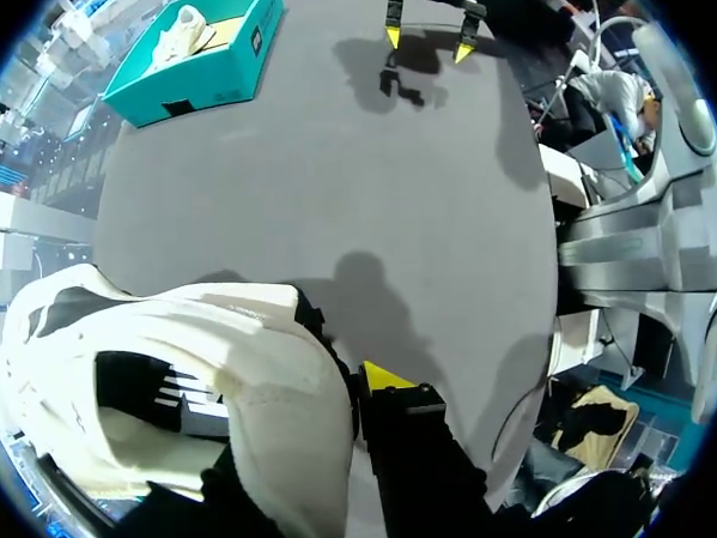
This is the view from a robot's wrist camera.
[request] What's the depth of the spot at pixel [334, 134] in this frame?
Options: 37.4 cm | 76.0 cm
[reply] 37.4 cm
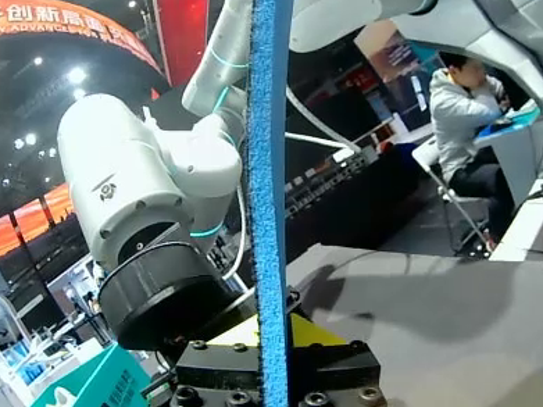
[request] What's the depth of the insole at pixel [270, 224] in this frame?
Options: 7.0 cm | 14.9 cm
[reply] 7.0 cm
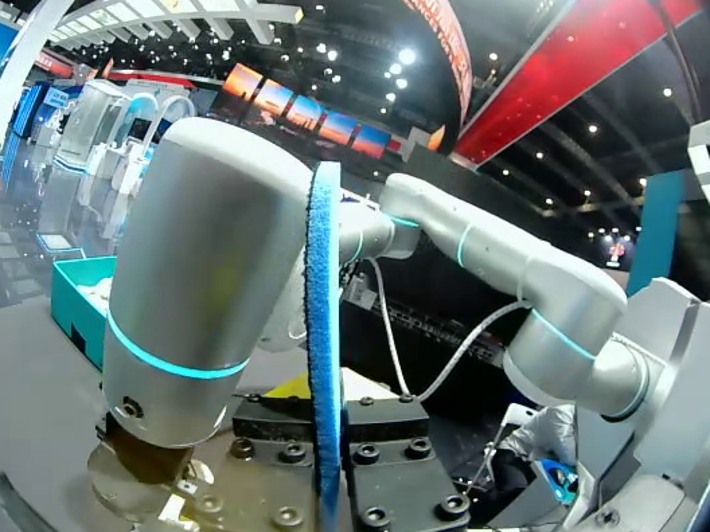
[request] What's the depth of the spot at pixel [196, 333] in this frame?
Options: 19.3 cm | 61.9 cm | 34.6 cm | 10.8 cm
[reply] 10.8 cm
